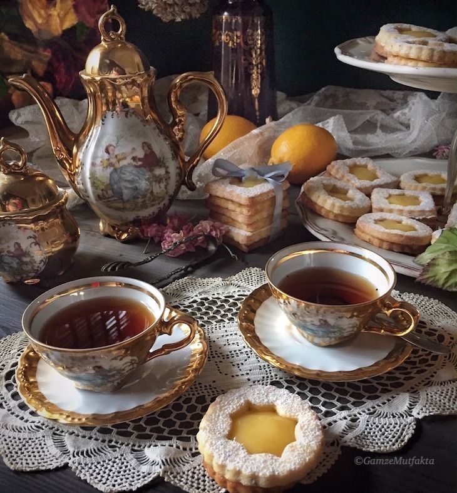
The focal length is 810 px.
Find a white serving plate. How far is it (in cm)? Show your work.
Pixel: (347, 230)
Endpoints: (323, 240), (446, 166)
Apparent span = sqrt((446 - 323)**2 + (240 - 166)**2) = 144 px
Real span ~ 14.1 cm
Distance = focal length * real span / apparent span = 810 * 14.1 / 144 = 79.3 cm
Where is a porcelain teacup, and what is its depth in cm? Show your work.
Pixel: (109, 355)
Endpoints: (25, 334), (195, 329)
Apparent span = sqrt((195 - 25)**2 + (334 - 329)**2) = 170 px
Real span ~ 12.4 cm
Distance = focal length * real span / apparent span = 810 * 12.4 / 170 = 59.1 cm
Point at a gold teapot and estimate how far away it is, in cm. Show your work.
Pixel: (124, 135)
Endpoints: (106, 13), (138, 233)
Apparent span = sqrt((138 - 106)**2 + (233 - 13)**2) = 222 px
Real span ~ 21.0 cm
Distance = focal length * real span / apparent span = 810 * 21.0 / 222 = 76.6 cm
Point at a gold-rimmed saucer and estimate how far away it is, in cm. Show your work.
Pixel: (121, 401)
Endpoints: (25, 401), (203, 365)
Apparent span = sqrt((203 - 25)**2 + (401 - 365)**2) = 182 px
Real span ~ 13.4 cm
Distance = focal length * real span / apparent span = 810 * 13.4 / 182 = 59.6 cm
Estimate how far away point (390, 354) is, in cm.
61.9
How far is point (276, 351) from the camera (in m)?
0.62
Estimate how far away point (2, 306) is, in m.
0.71
